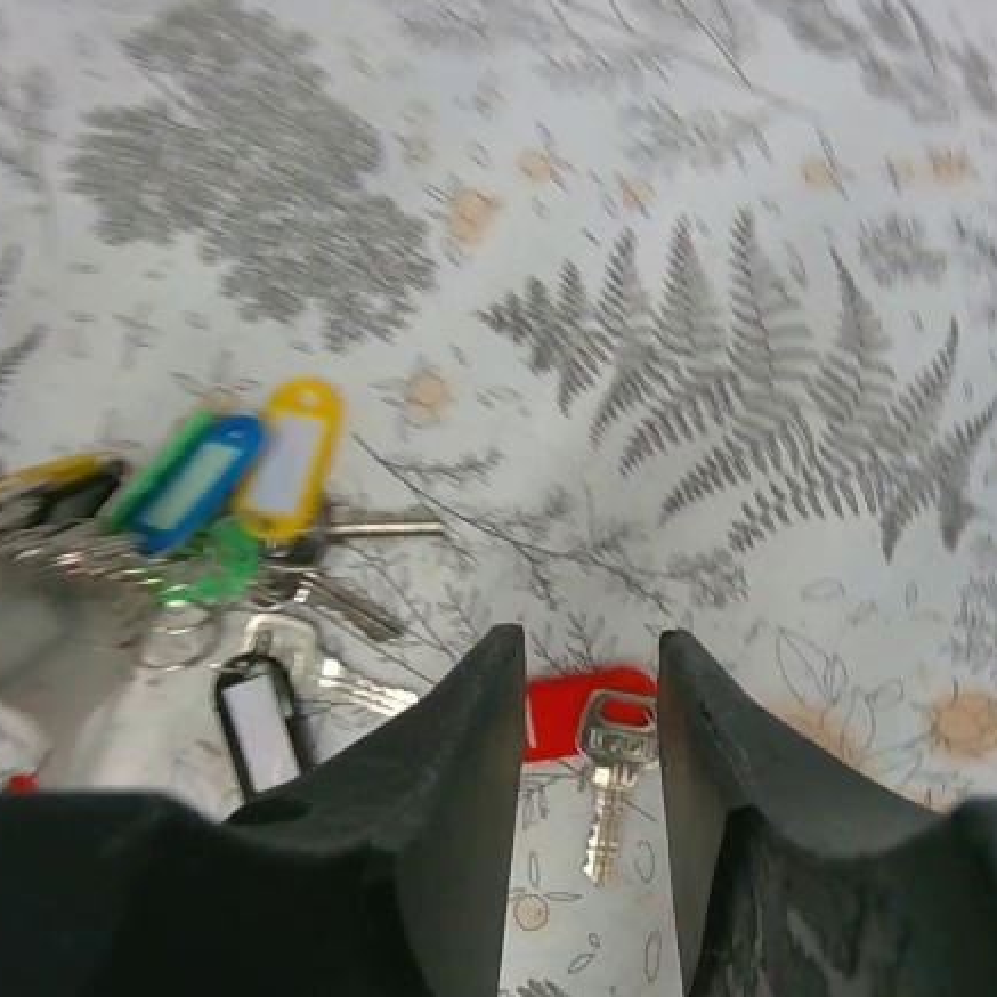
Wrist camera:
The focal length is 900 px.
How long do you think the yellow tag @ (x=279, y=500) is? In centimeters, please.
4.9 centimetres
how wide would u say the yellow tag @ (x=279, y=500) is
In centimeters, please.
2.0 centimetres
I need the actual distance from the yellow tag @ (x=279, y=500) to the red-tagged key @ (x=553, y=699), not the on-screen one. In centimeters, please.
9.5 centimetres
